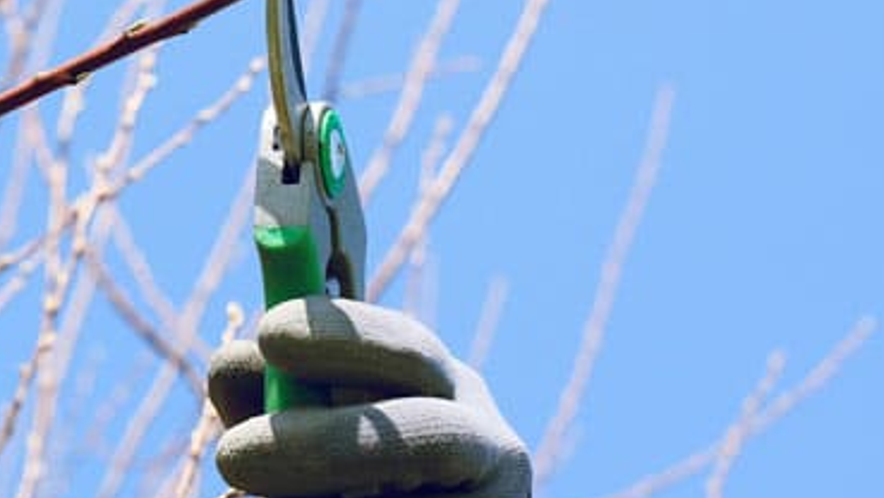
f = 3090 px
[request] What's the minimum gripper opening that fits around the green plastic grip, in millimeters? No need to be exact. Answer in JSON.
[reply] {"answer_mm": 16}
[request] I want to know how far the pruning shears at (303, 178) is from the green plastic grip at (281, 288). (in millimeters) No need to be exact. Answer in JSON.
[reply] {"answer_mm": 29}
